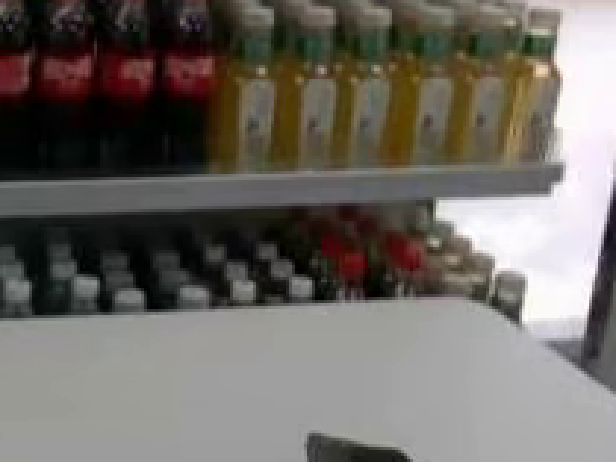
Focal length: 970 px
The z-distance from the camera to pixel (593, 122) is 202.5 centimetres.
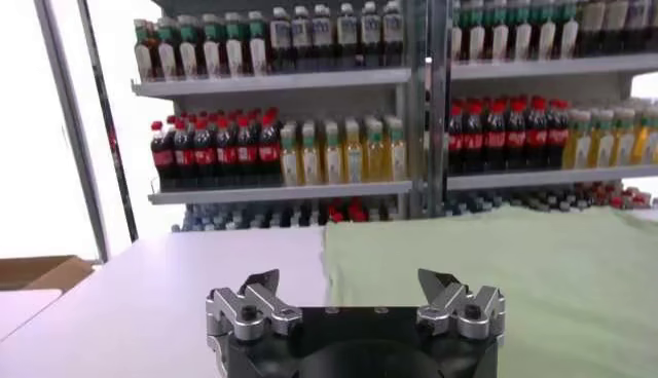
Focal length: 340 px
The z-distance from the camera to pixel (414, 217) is 113.7 centimetres.
